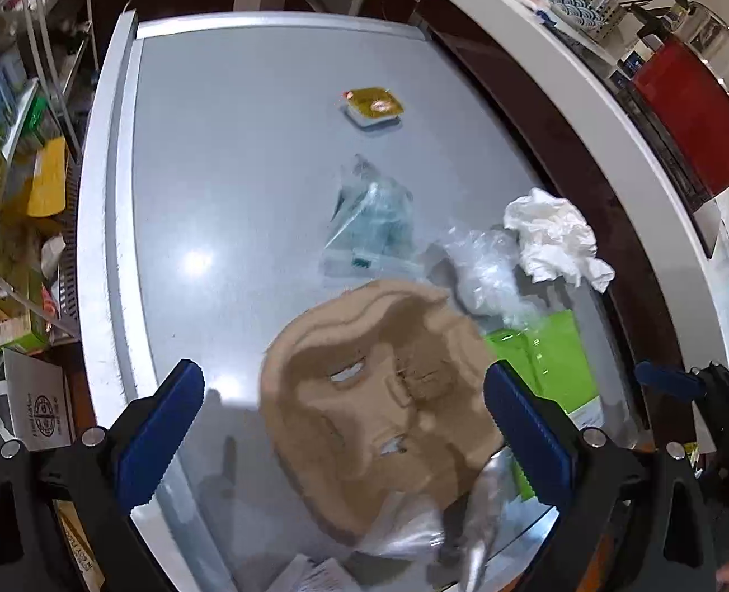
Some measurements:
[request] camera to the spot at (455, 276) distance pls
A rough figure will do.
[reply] In camera coordinates, the spot at (455, 276) has a depth of 225 mm.
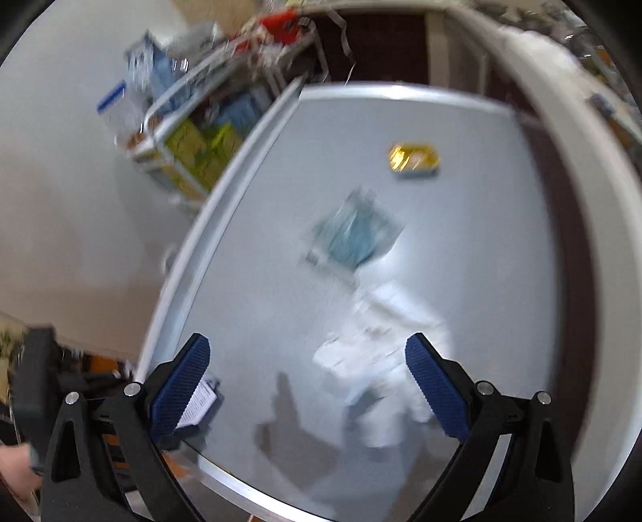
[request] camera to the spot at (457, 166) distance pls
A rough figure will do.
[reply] In camera coordinates, the spot at (457, 166) has a depth of 214 mm.
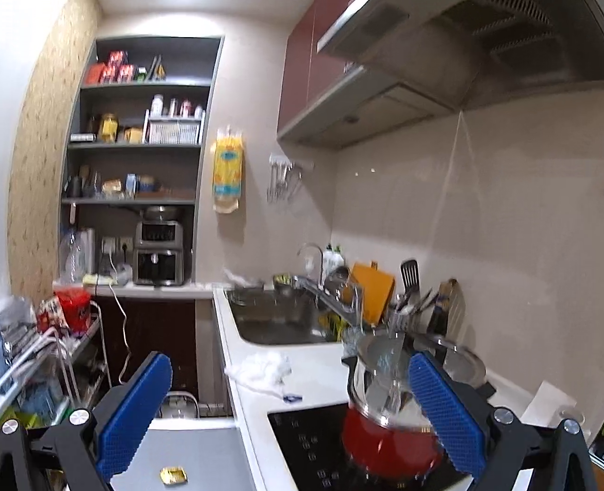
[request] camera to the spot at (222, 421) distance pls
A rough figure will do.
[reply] In camera coordinates, the spot at (222, 421) has a depth of 594 mm.
